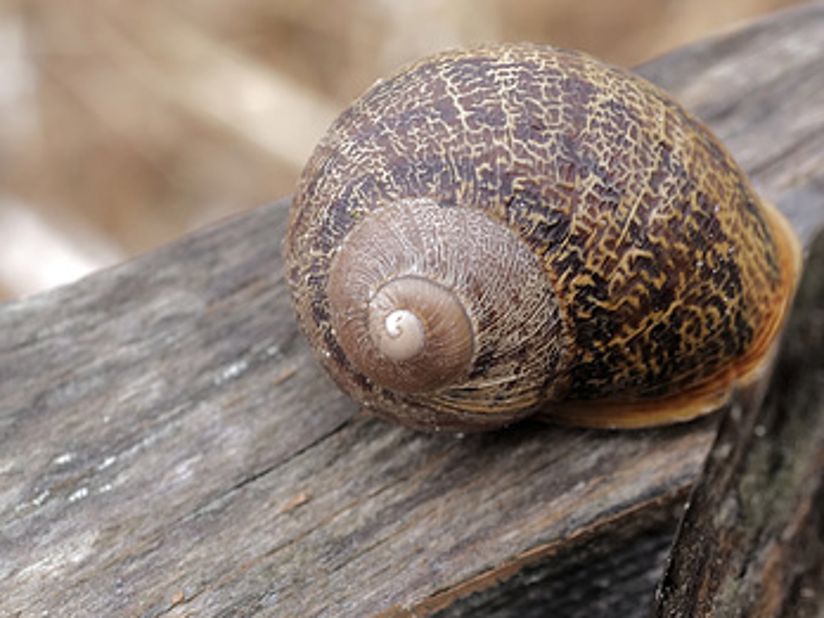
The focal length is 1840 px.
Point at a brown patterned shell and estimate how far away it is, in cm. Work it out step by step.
Pixel: (531, 249)
Edges: (294, 216), (796, 278)
Size in pixels = sqrt((796 - 294)^2 + (278 - 216)^2) = 506 px
True size: about 3.1 cm
Depth = focal length * true size / size in pixels = 1840 * 3.1 / 506 = 11.3 cm
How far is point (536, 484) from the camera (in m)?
0.110
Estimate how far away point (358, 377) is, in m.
0.111
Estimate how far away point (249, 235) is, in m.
0.123
